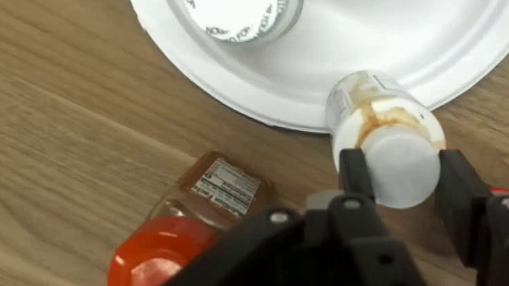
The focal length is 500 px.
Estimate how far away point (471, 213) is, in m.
0.136
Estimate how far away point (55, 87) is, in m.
0.282
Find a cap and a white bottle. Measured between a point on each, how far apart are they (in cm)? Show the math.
Cap: at (402, 160), depth ≈ 16.3 cm
White bottle: at (381, 122), depth ≈ 17.4 cm
Difference across the image ≈ 1.3 cm
Depth difference = 17.4 − 16.3 = 1.1 cm
Total distance = √(difference across the image² + depth difference²) = √(1.3² + 1.1²) = 1.7 cm
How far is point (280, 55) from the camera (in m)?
0.266
